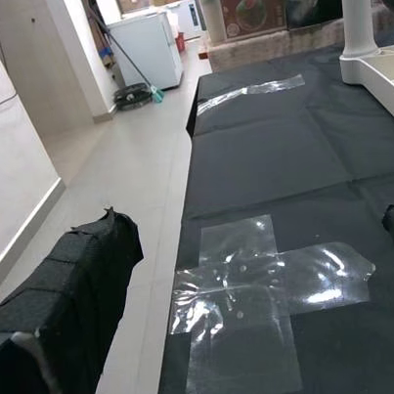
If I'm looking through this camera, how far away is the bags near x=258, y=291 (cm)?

23.4cm

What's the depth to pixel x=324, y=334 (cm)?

19.6cm

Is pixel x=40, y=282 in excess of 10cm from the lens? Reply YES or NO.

NO

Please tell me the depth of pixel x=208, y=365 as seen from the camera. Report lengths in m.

0.201m

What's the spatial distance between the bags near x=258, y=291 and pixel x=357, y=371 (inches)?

2.9in

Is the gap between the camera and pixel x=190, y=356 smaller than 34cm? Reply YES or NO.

YES

